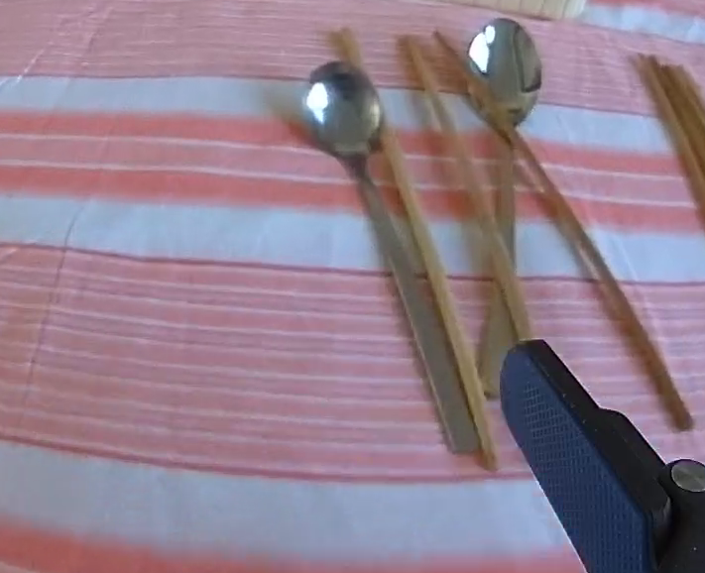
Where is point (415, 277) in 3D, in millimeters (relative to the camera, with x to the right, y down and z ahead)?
(25, -3, 241)

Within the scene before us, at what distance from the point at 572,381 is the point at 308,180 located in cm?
17.9

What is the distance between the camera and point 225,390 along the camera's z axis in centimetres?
20.8

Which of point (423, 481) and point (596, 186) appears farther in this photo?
point (596, 186)

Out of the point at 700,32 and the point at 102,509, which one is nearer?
the point at 102,509

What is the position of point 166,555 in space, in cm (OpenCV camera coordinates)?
(-5.4, 8.7, 17.5)

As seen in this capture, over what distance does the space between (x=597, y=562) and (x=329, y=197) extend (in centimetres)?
19.8

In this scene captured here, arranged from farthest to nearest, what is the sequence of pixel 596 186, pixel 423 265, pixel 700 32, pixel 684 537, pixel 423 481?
pixel 700 32 → pixel 596 186 → pixel 423 265 → pixel 423 481 → pixel 684 537

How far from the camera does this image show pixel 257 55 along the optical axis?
11.73 inches

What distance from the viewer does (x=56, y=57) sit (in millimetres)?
281

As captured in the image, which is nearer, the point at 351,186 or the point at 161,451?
the point at 161,451

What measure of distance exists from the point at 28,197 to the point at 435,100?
197mm

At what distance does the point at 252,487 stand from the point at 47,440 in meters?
0.071

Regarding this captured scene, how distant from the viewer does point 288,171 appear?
0.261 m

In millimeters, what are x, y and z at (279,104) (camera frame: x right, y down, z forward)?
(-34, -86, 281)

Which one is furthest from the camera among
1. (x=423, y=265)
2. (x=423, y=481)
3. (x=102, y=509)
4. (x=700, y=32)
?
(x=700, y=32)

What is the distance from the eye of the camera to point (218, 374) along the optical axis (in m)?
0.211

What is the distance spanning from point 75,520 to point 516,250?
197mm

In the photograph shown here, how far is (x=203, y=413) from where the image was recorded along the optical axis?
202mm

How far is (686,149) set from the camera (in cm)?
30.0

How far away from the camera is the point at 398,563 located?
18.4 centimetres

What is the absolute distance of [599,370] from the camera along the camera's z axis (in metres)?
0.229

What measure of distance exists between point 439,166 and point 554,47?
13.2cm
